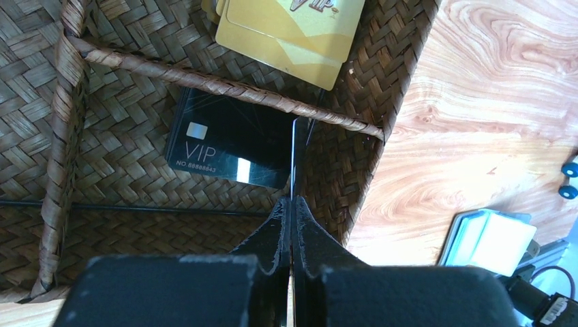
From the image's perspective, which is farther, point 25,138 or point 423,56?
point 423,56

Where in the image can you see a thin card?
(294, 153)

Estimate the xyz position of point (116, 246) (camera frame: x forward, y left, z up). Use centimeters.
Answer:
(15.2, 9.2, -4.2)

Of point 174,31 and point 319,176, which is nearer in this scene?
point 174,31

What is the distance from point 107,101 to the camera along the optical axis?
0.164 m

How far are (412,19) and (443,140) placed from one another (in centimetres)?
20.5

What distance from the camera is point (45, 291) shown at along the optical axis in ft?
0.366

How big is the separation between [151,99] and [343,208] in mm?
136

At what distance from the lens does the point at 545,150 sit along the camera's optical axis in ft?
1.598

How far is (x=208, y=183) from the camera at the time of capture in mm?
213

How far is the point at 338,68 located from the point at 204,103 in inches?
3.63

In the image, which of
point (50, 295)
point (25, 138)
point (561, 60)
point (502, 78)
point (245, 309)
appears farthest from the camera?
point (561, 60)

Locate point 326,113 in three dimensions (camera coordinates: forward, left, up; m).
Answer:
(0.145, -0.016, 0.026)

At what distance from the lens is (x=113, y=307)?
0.097 ft

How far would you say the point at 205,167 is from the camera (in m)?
0.184

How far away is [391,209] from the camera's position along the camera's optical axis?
33.4 cm

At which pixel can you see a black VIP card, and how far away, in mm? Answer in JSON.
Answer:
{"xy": [224, 147], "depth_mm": 185}

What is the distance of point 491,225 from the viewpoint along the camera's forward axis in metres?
0.446

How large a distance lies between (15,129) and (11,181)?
29 millimetres
